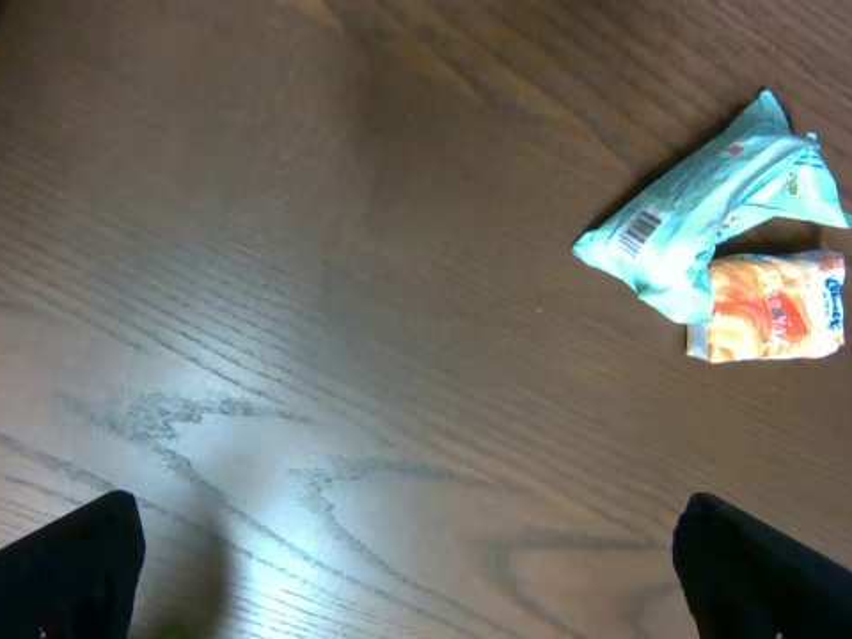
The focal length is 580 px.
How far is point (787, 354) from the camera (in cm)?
29.3
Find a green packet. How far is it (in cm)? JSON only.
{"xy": [755, 178], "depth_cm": 26.1}
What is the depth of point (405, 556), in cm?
32.2
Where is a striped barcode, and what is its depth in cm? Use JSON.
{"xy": [645, 222], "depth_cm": 27.8}
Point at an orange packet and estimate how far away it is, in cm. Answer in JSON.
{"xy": [780, 302], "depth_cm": 29.0}
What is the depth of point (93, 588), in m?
0.083
